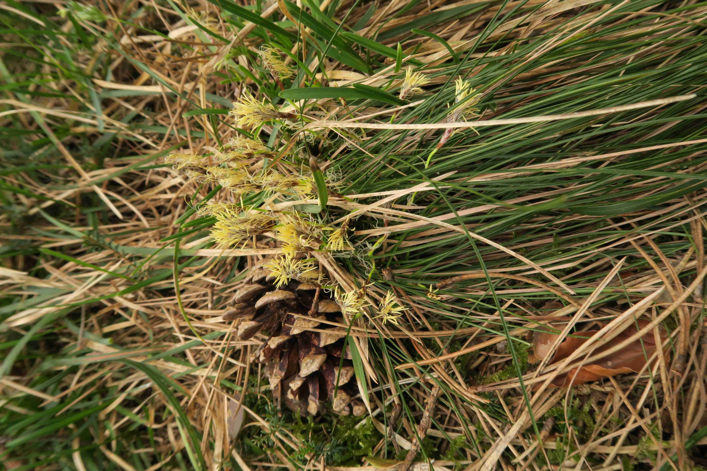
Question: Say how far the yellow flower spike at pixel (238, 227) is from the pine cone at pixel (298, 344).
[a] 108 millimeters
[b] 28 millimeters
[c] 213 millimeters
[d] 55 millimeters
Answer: d

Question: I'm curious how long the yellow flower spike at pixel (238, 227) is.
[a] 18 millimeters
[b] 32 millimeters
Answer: a

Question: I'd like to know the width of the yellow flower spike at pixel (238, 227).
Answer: 9 millimeters

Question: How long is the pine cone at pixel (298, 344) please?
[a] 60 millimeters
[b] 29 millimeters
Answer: a

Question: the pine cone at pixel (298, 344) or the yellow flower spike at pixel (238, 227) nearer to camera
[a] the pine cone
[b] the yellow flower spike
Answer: b

